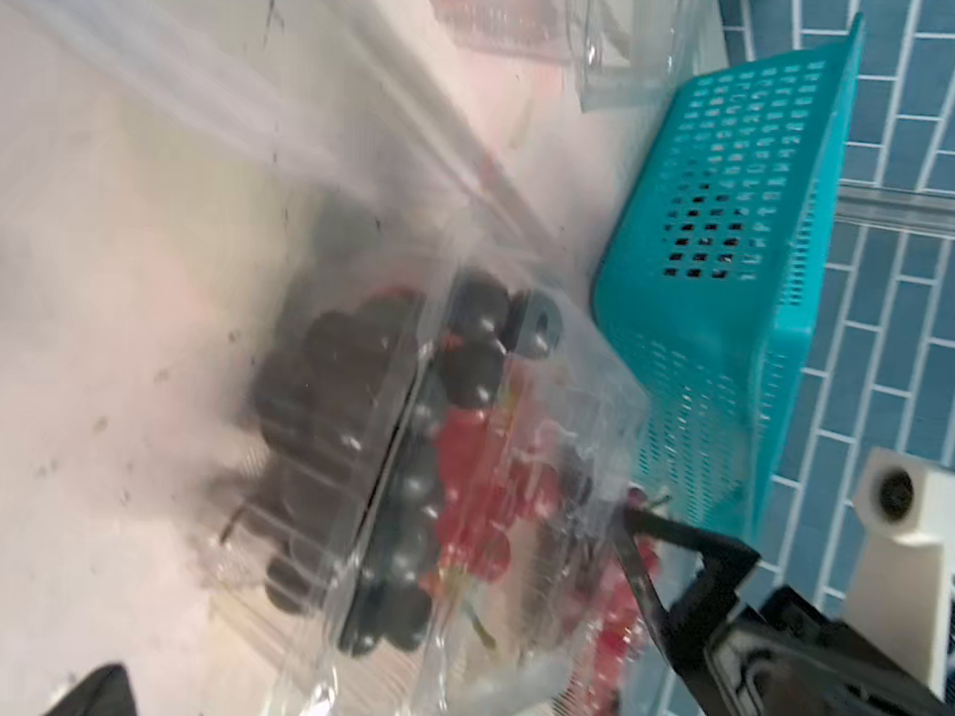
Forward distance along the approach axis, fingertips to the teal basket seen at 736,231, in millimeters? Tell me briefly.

Roughly 281 mm ahead of the tips.

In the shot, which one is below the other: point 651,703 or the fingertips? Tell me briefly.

Point 651,703 appears below the fingertips in the shot.

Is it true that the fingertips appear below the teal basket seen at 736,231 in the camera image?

Yes.

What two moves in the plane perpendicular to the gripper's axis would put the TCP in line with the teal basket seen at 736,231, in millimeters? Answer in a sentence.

Shift 159 mm to the right and 53 mm down.

